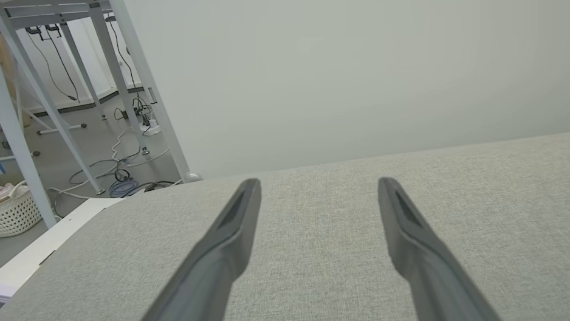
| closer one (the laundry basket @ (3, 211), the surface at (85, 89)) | laundry basket @ (3, 211) |
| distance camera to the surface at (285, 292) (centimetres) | 23.7 |
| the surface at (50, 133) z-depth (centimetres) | 240.4 |
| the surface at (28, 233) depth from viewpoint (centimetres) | 110.7 |
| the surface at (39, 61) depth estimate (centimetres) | 241.7 |
